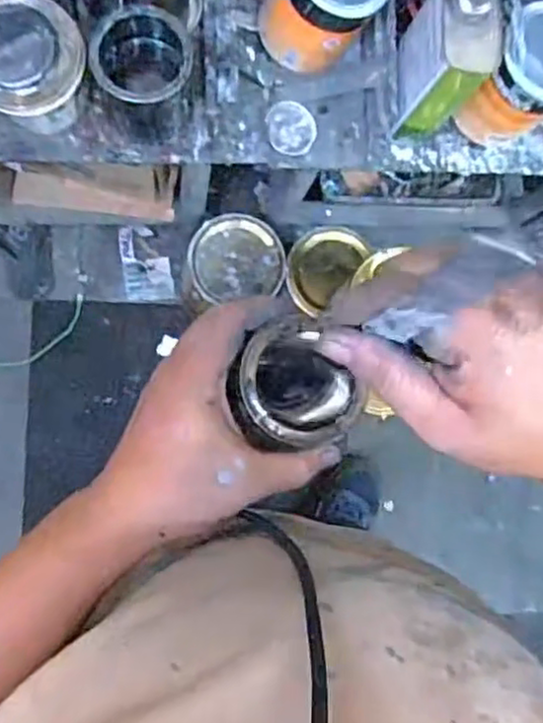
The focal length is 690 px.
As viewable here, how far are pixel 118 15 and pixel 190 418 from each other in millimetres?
494

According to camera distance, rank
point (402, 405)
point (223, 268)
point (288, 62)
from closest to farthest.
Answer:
point (402, 405)
point (288, 62)
point (223, 268)

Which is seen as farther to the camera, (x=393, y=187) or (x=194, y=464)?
(x=393, y=187)

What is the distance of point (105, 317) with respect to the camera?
1.307m

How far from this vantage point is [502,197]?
1245mm

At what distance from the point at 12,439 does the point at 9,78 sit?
749 mm

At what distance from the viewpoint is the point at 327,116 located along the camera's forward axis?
0.819 metres

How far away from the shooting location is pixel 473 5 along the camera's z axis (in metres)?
0.653

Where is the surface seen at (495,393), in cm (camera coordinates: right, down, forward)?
(8.4, 1.2, 26.2)

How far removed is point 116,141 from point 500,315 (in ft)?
2.029

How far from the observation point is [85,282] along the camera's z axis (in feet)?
4.210

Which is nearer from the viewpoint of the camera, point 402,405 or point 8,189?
point 402,405

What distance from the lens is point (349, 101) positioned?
32.17 inches

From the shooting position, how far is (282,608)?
11.45 inches

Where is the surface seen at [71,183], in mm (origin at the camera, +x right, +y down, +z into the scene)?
(-333, -296, 1133)

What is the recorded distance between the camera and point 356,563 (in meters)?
0.338

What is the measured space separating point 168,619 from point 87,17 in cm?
62.6

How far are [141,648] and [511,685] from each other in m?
0.151

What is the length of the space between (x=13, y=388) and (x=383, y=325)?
3.619 ft

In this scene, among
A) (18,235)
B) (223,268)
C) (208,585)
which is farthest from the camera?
(18,235)

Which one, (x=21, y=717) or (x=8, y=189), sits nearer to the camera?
(x=21, y=717)

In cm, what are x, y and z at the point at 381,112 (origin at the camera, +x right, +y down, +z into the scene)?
(12.2, -27.6, 76.0)

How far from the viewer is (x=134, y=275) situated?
1.305 meters
